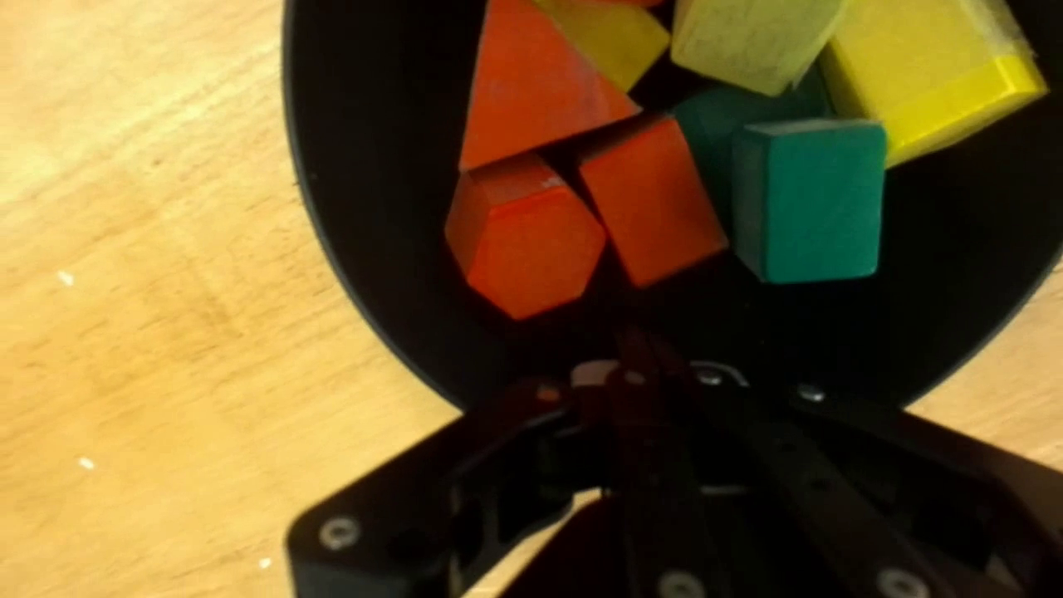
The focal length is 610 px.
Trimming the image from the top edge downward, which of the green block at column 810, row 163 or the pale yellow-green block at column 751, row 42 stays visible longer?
The green block
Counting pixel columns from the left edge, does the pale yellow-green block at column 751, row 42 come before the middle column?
No
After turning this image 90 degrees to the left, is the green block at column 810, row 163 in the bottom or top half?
Top
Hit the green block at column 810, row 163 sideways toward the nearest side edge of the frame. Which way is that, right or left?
Right
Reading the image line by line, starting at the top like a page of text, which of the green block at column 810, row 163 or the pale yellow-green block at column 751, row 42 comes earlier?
The pale yellow-green block
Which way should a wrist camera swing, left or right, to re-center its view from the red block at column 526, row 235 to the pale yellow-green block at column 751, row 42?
Right
